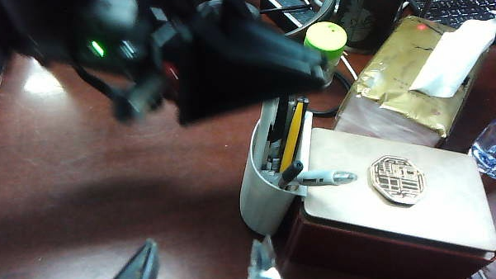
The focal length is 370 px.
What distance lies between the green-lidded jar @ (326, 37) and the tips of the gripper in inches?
Distance from the fingertips to the green-lidded jar @ (326, 37): 16.1 inches.
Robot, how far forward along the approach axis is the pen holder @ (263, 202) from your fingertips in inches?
Moving straight along its axis, the tool tip reaches the level of the pen holder after 6.7 inches.
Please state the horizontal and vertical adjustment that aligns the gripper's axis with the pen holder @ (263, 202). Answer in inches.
The in-plane displacement from the gripper axis to the pen holder @ (263, 202) amounts to 1.1 inches right and 6.3 inches down.
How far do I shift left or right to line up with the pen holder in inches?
Compared with the fingertips, the pen holder sits off to the side by 1.1 inches right.
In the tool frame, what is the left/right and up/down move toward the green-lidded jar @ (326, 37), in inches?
To line the gripper up with the green-lidded jar @ (326, 37) in its own frame, it should move 4.4 inches right and 3.6 inches down.
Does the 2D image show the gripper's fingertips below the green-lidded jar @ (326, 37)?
Yes.
